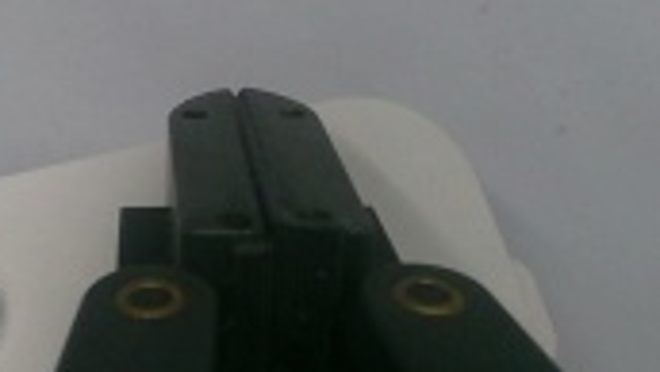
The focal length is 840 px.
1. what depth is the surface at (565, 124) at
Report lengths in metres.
0.161 m or so.
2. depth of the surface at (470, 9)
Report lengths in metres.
That's 0.163 m.
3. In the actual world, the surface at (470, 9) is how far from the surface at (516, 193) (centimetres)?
Somewhere around 3.6 cm.
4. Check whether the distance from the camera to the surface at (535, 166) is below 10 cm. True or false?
False
